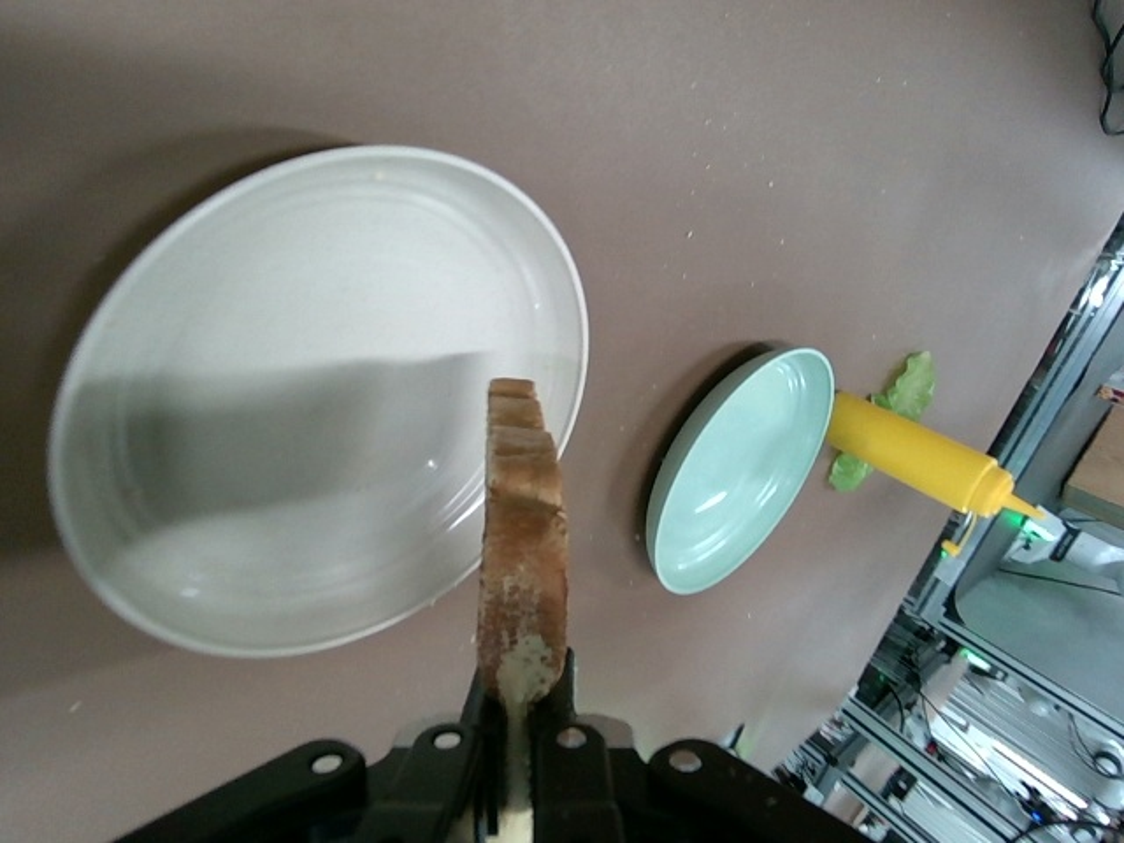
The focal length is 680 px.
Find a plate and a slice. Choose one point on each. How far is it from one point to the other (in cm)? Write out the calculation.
Plate: at (264, 422), depth ~ 24.2 cm
Slice: at (525, 547), depth ~ 13.7 cm
Gap across the image ~ 10.3 cm
Depth gap = 24.2 - 13.7 = 10.5 cm
Total distance = sqrt(gap across the image**2 + depth gap**2) = sqrt(10.3**2 + 10.5**2) = 14.7 cm
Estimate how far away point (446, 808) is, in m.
0.09
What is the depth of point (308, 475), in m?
0.27
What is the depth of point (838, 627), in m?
1.09
